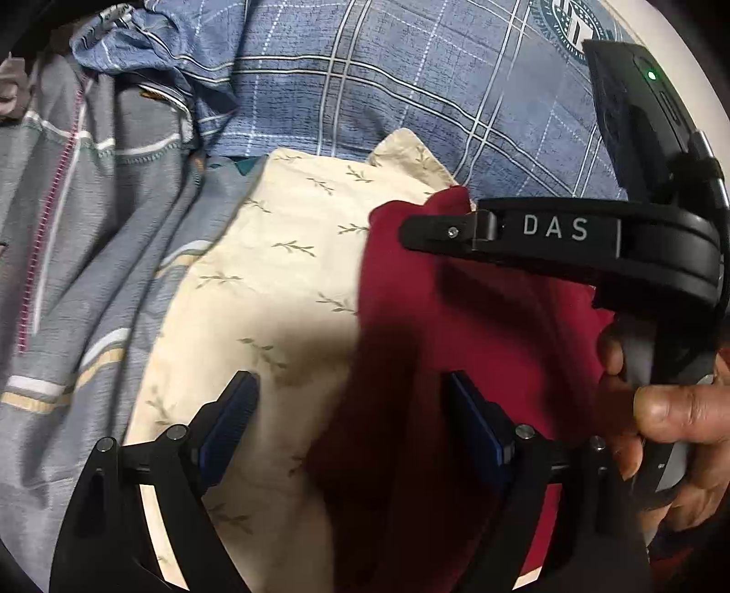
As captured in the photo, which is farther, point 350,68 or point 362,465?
point 350,68

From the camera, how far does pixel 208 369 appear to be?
0.11 meters

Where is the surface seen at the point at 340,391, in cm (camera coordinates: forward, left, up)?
(12.0, 0.5, -4.1)

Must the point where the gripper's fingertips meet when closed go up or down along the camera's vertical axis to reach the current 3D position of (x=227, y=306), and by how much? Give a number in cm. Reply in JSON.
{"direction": "up", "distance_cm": 3.1}

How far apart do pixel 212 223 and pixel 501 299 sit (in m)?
0.18

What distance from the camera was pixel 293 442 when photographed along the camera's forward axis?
10.4 cm

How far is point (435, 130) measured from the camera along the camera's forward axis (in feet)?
0.73

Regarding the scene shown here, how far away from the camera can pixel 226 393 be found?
89 millimetres

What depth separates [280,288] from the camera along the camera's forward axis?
0.460ft

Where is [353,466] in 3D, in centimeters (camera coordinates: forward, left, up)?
(10.0, -0.1, -6.8)

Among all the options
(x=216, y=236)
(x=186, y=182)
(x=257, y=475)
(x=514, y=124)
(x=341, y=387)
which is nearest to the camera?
(x=257, y=475)

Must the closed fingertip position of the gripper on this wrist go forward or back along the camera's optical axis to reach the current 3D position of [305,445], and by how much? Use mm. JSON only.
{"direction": "back", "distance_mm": 26}

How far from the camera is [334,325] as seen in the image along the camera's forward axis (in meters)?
0.13

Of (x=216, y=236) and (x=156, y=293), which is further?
(x=216, y=236)

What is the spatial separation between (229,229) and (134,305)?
7.9 cm

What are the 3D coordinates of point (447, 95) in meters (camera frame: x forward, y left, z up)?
(0.201, -0.089, 0.189)

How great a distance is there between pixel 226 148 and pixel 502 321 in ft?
0.93

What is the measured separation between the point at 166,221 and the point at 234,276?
8.1cm

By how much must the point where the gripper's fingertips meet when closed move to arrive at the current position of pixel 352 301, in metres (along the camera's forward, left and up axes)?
(0.014, 0.000, 0.033)

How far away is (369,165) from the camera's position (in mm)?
242

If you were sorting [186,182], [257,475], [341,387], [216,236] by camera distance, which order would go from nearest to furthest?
[257,475] → [341,387] → [216,236] → [186,182]

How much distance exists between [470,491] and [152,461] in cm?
10.9

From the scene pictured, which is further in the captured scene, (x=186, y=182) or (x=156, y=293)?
(x=186, y=182)

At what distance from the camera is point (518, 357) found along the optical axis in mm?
124

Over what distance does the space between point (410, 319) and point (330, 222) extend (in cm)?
10.0

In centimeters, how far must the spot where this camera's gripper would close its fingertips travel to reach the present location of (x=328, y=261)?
6.8

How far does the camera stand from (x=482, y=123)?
0.21 m
